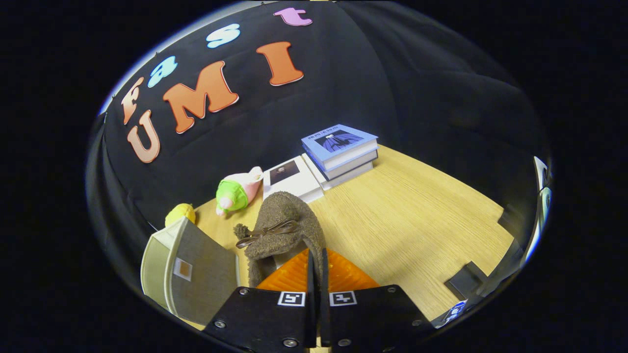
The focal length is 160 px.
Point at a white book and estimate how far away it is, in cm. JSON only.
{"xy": [288, 178], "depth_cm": 48.9}
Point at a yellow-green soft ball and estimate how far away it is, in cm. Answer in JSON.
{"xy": [182, 210], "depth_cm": 45.2}
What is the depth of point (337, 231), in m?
0.303
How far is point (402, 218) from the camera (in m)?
0.274
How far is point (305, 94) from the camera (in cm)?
65.5
